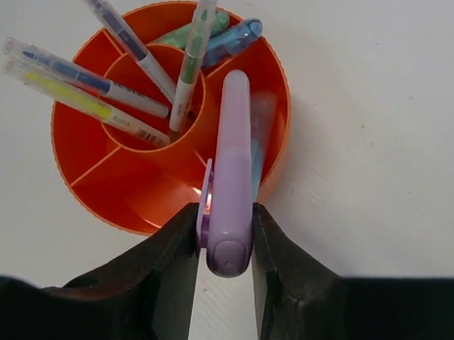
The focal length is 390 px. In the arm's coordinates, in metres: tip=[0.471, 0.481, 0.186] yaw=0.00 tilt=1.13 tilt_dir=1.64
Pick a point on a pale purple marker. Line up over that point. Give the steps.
Pale purple marker: at (223, 230)
Going straight down, the gripper lands at: (224, 212)
Error right in the picture ≈ 0.005 m
Error up in the picture ≈ -0.009 m
Picture right, in the arm's axes = (cos(yaw), sin(yaw)) = (cos(0.00), sin(0.00)) = (1.000, 0.000)
Picture up, in the arm's axes = (-sin(yaw), cos(yaw)) = (0.000, 1.000)
Move = error right · picture right + error up · picture up = 0.005 · (1.000, 0.000) + (-0.009) · (0.000, 1.000) = (0.005, -0.009) m
Target = tip + move = (0.471, 0.481) + (0.005, -0.009) = (0.476, 0.472) m
Distance to move = √(0.005² + (-0.009)²) = 0.010 m
Lined up to begin with (within 0.02 m)? 0.010 < 0.02, so yes
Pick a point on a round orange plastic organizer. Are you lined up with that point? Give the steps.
Round orange plastic organizer: at (134, 185)
Going straight down, the gripper lands at: (224, 212)
Error right in the picture ≈ -0.090 m
Error up in the picture ≈ 0.036 m
Picture right, in the arm's axes = (cos(yaw), sin(yaw)) = (cos(0.00), sin(0.00)) = (1.000, 0.000)
Picture up, in the arm's axes = (-sin(yaw), cos(yaw)) = (0.000, 1.000)
Move = error right · picture right + error up · picture up = -0.090 · (1.000, 0.000) + 0.036 · (0.000, 1.000) = (-0.090, 0.036) m
Target = tip + move = (0.471, 0.481) + (-0.090, 0.036) = (0.381, 0.517) m
Distance to move = √((-0.090)² + 0.036²) = 0.097 m
Lined up (within 0.02 m)? 0.097 ≥ 0.02, so no
